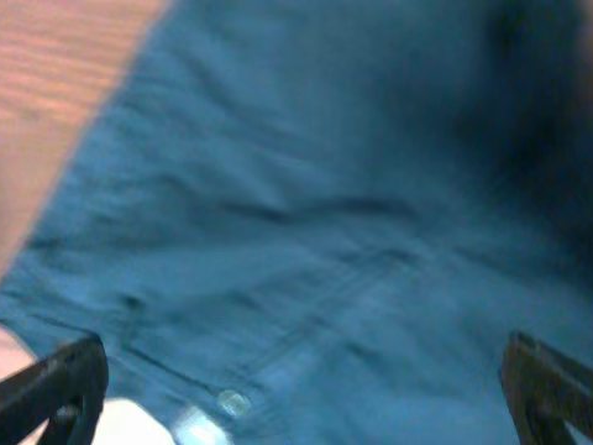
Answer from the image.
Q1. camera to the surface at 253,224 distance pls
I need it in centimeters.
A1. Depth: 29.5 centimeters.

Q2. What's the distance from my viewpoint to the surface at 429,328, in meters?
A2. Roughly 0.267 meters from the viewpoint.

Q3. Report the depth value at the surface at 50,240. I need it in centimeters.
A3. Approximately 31.2 centimeters.

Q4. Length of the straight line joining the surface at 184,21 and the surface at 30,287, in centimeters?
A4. I'd say 23.9 centimeters.

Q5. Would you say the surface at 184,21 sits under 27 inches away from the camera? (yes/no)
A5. yes

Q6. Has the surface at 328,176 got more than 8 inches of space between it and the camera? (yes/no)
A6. yes

